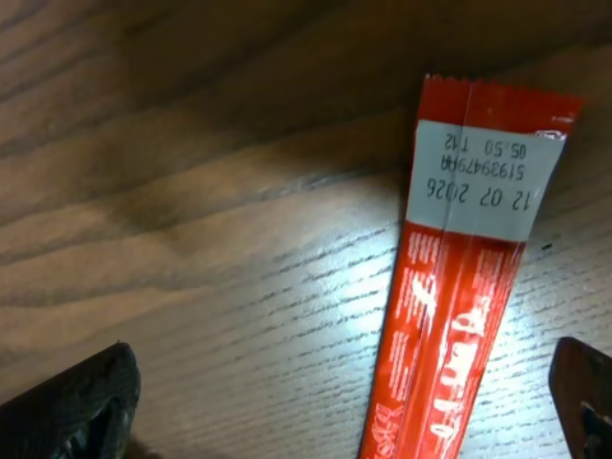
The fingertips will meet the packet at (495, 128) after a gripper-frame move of 4 cm to the right, 5 cm up and 2 cm forward.
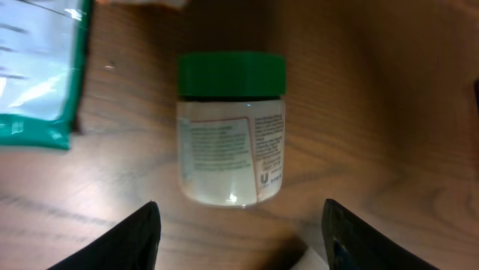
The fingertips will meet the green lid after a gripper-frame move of 0 cm to the left, 5 cm up and 5 cm forward.
